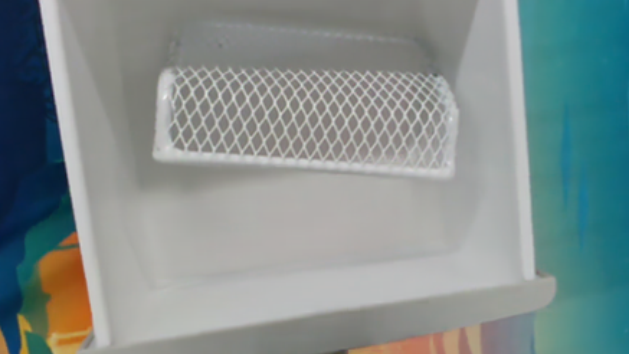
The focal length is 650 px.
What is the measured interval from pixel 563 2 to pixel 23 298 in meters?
0.37

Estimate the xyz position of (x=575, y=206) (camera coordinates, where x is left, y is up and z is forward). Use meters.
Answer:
(-0.167, -0.019, 0.415)

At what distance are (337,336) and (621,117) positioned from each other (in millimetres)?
297

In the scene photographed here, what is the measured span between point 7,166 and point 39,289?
0.07m

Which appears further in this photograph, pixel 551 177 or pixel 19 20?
pixel 551 177

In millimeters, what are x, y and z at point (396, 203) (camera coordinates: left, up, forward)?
(-36, -12, 284)

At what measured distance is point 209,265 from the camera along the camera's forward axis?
0.985 feet

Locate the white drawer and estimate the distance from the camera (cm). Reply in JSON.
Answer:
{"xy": [284, 246], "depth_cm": 30.7}

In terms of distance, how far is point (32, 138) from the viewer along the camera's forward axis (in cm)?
37.4

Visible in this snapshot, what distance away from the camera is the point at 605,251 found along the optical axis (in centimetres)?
42.1

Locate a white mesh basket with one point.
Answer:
(302,118)

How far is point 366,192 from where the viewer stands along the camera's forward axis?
29.4cm

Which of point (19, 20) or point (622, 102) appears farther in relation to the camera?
point (622, 102)

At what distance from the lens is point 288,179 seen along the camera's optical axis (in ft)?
1.00

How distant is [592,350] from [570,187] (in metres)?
0.11

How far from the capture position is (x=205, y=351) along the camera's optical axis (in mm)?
194

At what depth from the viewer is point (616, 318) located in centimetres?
42.7

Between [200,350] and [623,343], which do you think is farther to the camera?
[623,343]

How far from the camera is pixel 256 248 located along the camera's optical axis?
305 millimetres
